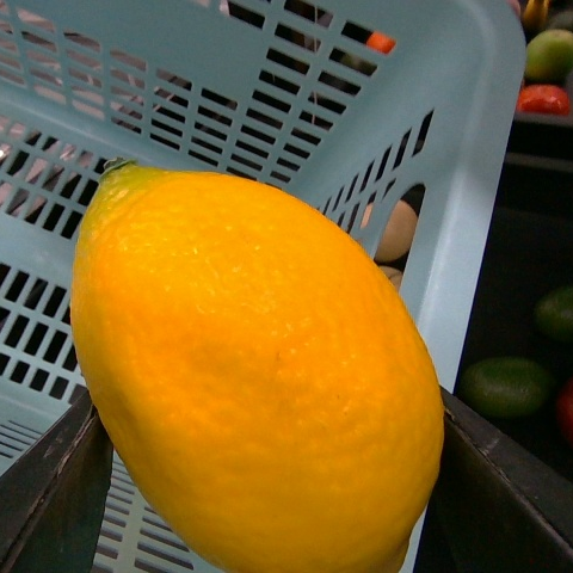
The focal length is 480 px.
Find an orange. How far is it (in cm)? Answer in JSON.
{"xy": [254, 361], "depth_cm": 6.5}
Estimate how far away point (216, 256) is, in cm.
7.0
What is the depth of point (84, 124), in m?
0.338
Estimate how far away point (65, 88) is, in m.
0.316
